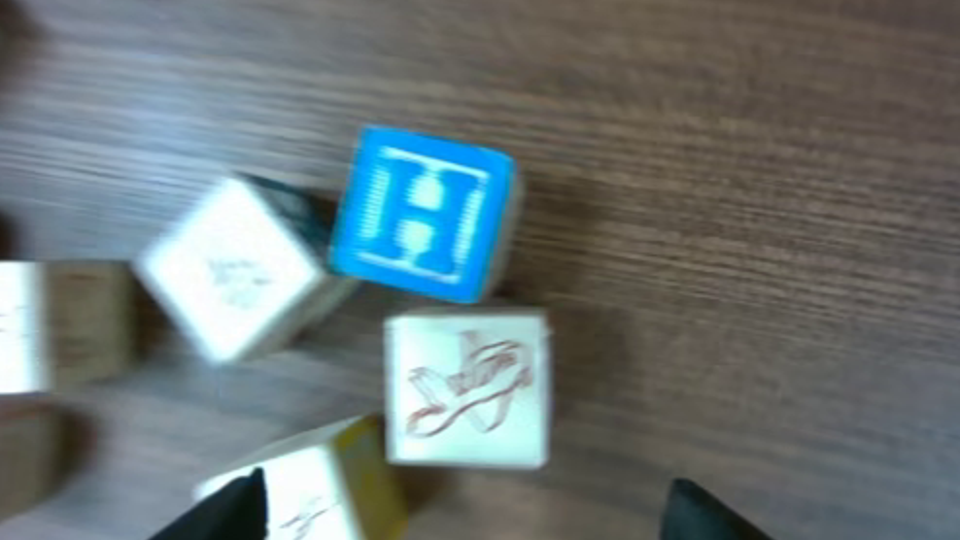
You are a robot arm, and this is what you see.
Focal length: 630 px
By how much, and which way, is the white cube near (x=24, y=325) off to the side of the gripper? 100 millimeters left.
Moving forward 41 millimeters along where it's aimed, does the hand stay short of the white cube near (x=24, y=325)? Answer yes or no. Yes.
